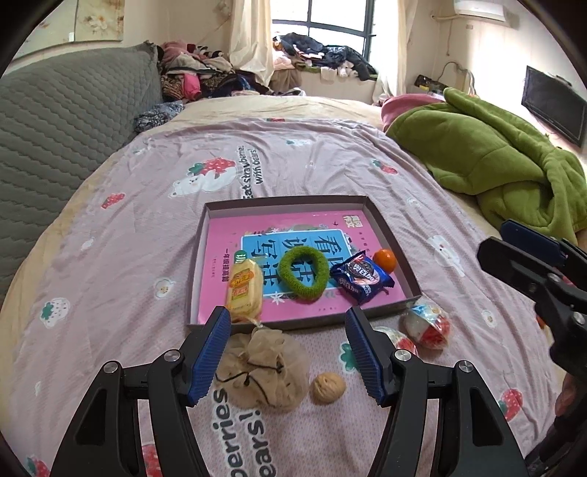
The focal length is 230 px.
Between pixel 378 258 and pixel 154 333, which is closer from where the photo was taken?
pixel 154 333

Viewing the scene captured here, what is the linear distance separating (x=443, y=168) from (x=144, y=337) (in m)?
0.821

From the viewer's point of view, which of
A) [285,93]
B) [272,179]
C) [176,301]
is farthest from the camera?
[285,93]

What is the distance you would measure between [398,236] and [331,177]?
20.7 cm

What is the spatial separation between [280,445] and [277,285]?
0.201 m

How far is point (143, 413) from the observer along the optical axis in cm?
16.0

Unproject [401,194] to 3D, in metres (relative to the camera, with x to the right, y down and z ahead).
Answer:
(0.257, -0.131, 0.464)

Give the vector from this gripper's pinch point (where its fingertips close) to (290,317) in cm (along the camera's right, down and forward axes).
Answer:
(0.0, 4.5, 13.9)

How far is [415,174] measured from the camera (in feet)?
1.709

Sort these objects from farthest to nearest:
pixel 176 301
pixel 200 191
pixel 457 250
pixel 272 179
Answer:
pixel 272 179 > pixel 200 191 > pixel 457 250 > pixel 176 301

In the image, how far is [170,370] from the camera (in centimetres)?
6.5

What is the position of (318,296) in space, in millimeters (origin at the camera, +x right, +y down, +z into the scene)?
(37, 57, 282)

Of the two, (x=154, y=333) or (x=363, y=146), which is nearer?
(x=154, y=333)

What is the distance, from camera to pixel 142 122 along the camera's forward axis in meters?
0.840

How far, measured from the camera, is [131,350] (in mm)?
208

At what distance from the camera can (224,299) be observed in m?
0.280

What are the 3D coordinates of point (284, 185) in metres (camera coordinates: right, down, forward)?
(-0.011, -0.139, 0.461)

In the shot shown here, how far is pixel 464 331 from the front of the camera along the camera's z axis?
9.35 inches

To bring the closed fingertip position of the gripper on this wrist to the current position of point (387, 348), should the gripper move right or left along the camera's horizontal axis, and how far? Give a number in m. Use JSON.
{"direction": "right", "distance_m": 0.040}

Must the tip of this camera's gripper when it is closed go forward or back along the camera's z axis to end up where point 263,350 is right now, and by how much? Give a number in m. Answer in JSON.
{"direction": "forward", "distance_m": 0.065}

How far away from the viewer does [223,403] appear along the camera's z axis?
19.2 centimetres

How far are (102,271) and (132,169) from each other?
374 millimetres

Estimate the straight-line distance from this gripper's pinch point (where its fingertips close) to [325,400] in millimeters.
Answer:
128

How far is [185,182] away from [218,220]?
0.551 ft

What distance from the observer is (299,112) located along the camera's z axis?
94.0 cm

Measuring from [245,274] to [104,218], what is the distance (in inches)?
14.85

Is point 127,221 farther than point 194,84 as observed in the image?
No
